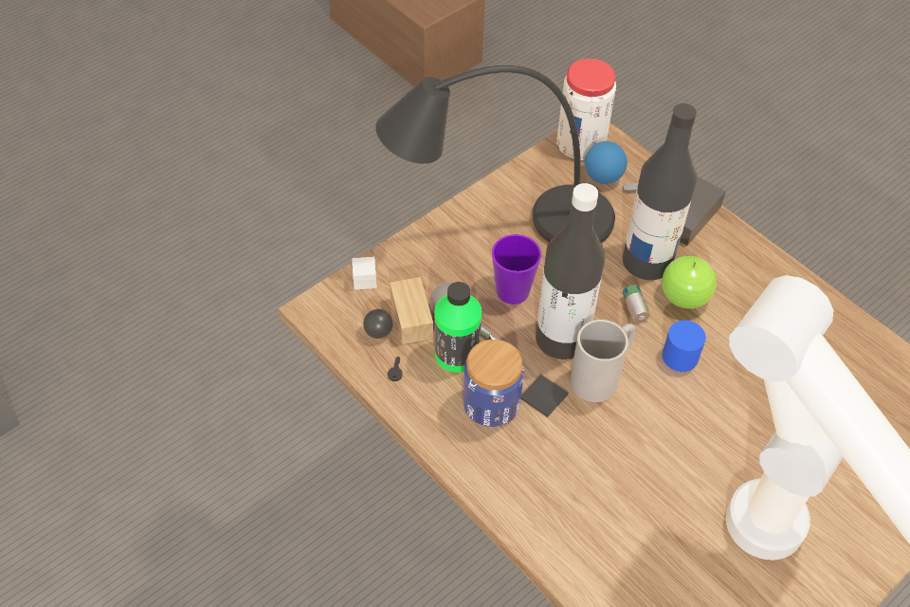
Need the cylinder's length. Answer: 0.07 metres
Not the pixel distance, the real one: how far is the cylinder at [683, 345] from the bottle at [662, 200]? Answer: 0.20 metres
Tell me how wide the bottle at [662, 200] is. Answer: 0.07 metres
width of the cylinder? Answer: 0.05 metres
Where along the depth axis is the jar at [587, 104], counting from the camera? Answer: 1.65 metres
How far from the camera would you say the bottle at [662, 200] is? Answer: 1.47 metres
